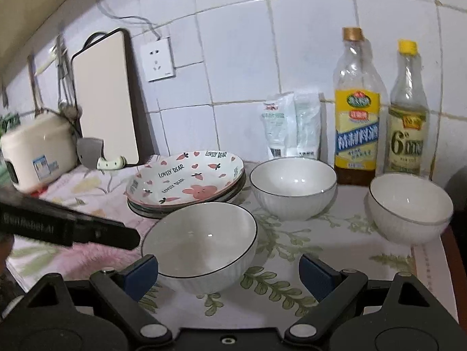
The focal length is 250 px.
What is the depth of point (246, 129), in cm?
51.1
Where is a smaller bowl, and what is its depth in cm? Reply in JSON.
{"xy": [293, 188], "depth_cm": 38.1}
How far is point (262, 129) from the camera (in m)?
0.494
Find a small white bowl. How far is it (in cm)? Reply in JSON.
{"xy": [411, 211], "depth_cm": 28.1}
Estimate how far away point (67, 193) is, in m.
0.575
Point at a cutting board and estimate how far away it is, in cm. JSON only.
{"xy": [104, 94], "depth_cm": 58.1}
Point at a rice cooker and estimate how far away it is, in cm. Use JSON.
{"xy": [38, 151], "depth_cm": 59.4}
